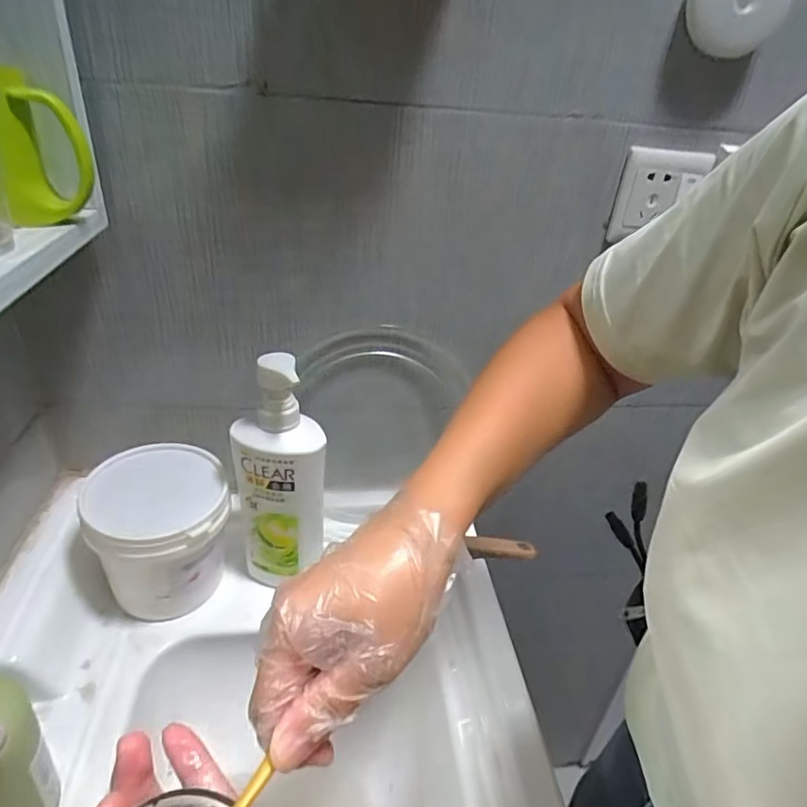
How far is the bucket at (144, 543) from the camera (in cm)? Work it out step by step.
Endpoints: (153, 443), (153, 621)
Physical size: about 17.1 cm
Size in pixels = 621 - 443 = 178 px
Focal length: about 550 px
Depth = focal length * physical size / size in pixels = 550 * 17.1 / 178 = 52.8 cm
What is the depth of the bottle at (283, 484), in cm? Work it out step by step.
Endpoints: (266, 354), (296, 574)
Physical size: about 20.8 cm
Size in pixels = sqrt((296 - 266)^2 + (574 - 354)^2) = 222 px
Depth = focal length * physical size / size in pixels = 550 * 20.8 / 222 = 51.5 cm
